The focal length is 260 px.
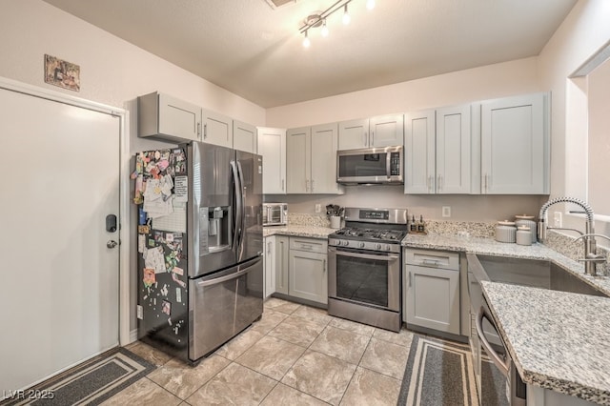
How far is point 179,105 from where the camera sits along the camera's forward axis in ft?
7.64

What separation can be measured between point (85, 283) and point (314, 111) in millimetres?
3123

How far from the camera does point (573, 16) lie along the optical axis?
183 centimetres

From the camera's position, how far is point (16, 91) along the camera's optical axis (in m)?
1.68

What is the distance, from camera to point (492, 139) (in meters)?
2.36

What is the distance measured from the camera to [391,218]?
2.99 metres

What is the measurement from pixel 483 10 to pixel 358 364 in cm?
279

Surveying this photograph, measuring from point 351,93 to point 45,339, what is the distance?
3.75 m

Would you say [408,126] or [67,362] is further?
[408,126]

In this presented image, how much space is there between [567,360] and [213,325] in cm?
210

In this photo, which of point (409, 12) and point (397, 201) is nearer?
point (409, 12)

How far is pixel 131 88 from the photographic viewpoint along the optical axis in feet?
7.50

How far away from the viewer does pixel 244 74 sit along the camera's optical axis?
285 centimetres

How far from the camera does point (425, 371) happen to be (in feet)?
6.22

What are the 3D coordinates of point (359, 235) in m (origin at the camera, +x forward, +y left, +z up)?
(2.70, -0.58, -0.35)

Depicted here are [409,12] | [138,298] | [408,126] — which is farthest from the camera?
[408,126]

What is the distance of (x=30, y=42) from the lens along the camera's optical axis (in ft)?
5.72

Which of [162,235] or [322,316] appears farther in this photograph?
[322,316]

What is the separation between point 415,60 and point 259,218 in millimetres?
2215

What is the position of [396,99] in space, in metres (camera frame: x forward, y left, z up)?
(3.05, -1.09, 1.23)

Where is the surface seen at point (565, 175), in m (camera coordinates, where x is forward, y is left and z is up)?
(1.97, -2.01, 0.21)

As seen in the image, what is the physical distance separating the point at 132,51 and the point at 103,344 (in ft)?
8.36

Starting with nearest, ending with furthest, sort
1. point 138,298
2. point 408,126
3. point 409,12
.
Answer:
point 409,12 → point 138,298 → point 408,126
